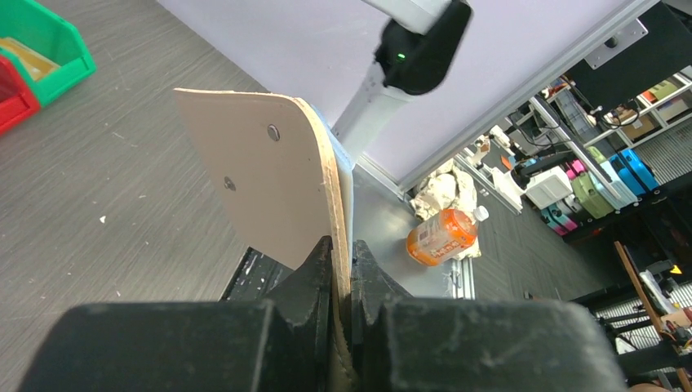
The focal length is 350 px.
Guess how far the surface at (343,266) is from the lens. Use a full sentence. The surface at (343,266) lies at roughly 10.4 cm from the camera.
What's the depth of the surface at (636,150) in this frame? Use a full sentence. Seen from the camera, the surface at (636,150) lies at a depth of 420.3 cm.
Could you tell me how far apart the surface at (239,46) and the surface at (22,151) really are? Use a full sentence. The vector from the surface at (239,46) to the surface at (22,151) has a length of 51.8 cm.
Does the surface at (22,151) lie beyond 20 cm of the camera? yes
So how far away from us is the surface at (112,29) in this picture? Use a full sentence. Relative to the camera, the surface at (112,29) sits at a depth of 65.8 cm.
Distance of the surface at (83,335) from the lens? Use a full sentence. The surface at (83,335) lies at roughly 3.2 cm from the camera.
